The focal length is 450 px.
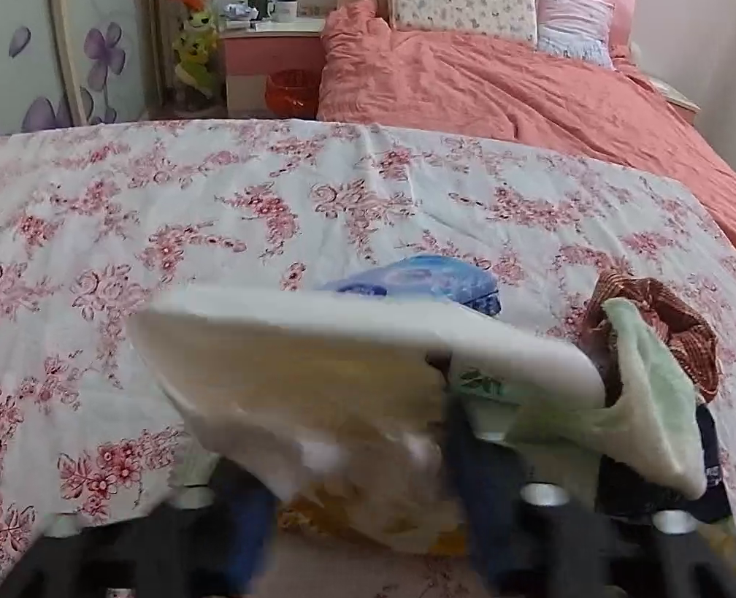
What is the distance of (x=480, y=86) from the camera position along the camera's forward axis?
1211mm

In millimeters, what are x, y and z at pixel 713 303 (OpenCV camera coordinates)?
(244, 3, 250)

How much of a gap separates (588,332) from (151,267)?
0.223 meters

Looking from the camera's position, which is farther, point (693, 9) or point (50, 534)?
point (693, 9)

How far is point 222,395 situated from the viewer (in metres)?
0.090

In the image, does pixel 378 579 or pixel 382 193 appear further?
pixel 382 193

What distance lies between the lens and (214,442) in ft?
0.281

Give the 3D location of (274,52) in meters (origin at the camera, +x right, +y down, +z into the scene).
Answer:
(-0.380, -0.997, 1.605)

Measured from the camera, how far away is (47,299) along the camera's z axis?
0.195 m

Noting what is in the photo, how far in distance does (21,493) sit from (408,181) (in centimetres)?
28.1

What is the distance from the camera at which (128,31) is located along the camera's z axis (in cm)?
148.3

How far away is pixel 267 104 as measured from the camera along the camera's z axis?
1.614 meters

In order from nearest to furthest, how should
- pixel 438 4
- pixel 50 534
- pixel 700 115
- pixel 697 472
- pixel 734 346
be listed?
pixel 50 534
pixel 697 472
pixel 734 346
pixel 438 4
pixel 700 115

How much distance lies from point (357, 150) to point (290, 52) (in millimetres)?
1593

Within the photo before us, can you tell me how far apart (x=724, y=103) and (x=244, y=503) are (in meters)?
3.477

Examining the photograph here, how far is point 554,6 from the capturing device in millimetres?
1621

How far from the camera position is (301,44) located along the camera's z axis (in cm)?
158.1

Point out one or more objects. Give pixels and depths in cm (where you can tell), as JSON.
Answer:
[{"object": "light green cloth", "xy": [656, 393]}, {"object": "blue packet", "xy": [423, 280], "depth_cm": 19.7}, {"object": "pale cream sheet", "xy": [299, 350], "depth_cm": 8.9}]
